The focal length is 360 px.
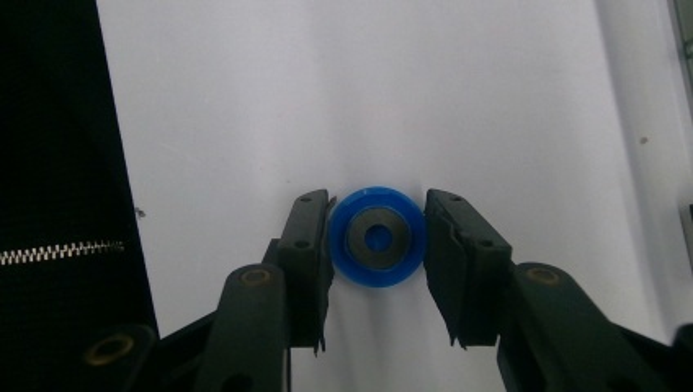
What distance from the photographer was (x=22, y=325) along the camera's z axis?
14.1cm

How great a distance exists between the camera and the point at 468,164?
11.1cm

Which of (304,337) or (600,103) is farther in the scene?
(600,103)

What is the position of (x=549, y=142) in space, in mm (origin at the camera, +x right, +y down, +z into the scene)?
(64, -17, 111)

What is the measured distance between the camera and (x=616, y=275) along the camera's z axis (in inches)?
4.38

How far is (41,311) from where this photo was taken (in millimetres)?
143

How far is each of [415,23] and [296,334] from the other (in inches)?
3.80

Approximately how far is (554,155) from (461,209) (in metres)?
0.051

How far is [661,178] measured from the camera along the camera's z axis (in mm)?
111

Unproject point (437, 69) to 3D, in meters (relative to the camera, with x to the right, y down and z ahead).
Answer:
(0.029, -0.040, 0.111)

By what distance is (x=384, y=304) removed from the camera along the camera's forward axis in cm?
11.1

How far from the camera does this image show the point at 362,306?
111 mm

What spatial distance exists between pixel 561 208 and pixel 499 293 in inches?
2.29

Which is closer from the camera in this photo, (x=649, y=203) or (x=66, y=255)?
(x=649, y=203)

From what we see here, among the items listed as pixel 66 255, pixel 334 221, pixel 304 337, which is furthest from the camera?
pixel 66 255

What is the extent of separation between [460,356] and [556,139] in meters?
0.075

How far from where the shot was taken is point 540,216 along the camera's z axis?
0.111 m
